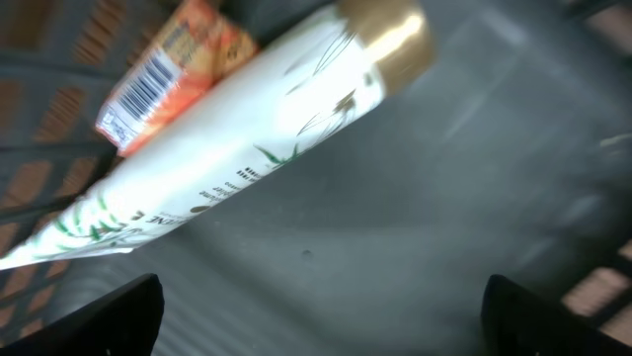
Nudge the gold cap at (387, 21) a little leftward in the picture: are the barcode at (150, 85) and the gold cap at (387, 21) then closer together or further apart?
closer together
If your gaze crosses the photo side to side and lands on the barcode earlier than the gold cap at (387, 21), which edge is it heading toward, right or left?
right
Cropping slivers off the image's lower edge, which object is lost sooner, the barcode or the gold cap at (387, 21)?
the barcode
